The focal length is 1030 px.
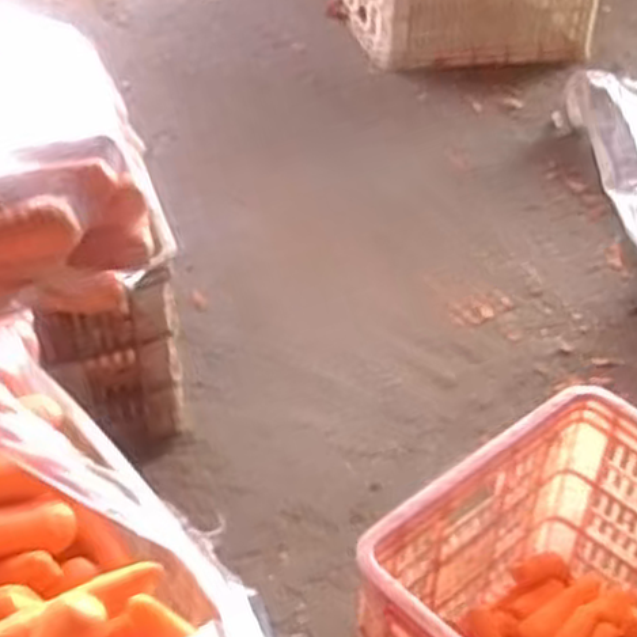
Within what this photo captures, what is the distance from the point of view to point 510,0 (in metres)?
2.200

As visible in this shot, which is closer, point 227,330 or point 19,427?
point 19,427

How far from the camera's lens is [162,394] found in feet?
4.173

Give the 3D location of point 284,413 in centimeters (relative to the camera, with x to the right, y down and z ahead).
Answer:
(-4.4, 12.8, 137.0)

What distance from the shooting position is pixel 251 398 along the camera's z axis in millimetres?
1383

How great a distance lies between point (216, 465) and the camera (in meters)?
1.294

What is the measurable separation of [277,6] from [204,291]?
0.925 metres

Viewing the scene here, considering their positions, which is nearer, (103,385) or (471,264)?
(103,385)

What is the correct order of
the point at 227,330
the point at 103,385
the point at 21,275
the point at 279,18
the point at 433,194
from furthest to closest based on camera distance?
the point at 279,18, the point at 433,194, the point at 227,330, the point at 103,385, the point at 21,275

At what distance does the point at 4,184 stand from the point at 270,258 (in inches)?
27.62

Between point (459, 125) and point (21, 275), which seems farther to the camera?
point (459, 125)

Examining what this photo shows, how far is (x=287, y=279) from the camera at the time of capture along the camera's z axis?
5.418 ft

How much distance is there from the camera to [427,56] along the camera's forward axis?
223.6 cm

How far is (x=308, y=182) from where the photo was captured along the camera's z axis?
6.086 feet

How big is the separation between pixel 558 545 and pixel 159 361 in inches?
20.55

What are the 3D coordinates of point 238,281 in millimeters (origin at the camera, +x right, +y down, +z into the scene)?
(-123, -54, 1639)

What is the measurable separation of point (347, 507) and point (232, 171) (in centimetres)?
78.9

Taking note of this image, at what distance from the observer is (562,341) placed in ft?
4.938

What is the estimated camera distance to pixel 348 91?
2.069 m

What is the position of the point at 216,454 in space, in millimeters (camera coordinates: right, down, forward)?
(-128, 174, 1304)

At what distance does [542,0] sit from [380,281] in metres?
0.898

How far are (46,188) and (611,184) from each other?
3.759ft

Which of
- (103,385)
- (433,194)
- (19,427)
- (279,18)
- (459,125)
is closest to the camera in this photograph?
(19,427)
